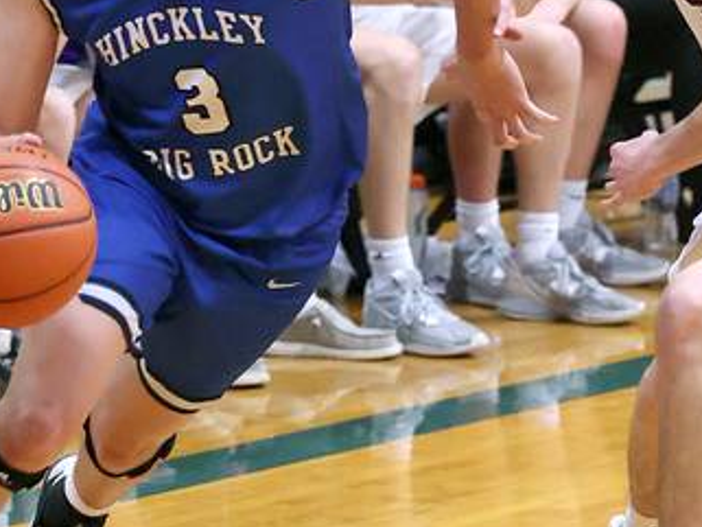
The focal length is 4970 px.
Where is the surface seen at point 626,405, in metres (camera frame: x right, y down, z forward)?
(0.62, 0.32, 11.25)

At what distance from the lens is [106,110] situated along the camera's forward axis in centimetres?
790

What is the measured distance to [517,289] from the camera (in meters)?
13.1

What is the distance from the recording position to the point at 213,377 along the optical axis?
8.06 metres

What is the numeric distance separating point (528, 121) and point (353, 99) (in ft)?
1.94

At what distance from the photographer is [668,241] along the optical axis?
14.2 meters

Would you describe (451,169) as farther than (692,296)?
Yes

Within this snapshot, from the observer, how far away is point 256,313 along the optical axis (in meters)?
7.99

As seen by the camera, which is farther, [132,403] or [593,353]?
[593,353]

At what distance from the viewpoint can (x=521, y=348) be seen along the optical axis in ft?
40.5

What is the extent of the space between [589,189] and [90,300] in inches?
321

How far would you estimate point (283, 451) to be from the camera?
420 inches

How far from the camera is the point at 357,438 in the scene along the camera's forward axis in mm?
10843

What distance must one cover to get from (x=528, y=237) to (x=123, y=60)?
5.41m

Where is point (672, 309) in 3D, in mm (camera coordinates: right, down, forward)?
(489, 70, 7557)

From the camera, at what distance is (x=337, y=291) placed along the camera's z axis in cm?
1325

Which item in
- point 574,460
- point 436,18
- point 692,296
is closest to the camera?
point 692,296

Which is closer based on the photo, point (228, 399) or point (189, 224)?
point (189, 224)

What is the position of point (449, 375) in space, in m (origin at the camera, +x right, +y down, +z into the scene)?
(0.24, 0.27, 11.93)

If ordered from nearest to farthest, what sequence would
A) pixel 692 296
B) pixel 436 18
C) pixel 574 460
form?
pixel 692 296, pixel 574 460, pixel 436 18

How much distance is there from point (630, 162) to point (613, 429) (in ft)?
10.3

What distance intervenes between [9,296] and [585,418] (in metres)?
4.06

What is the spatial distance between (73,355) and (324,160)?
79 cm
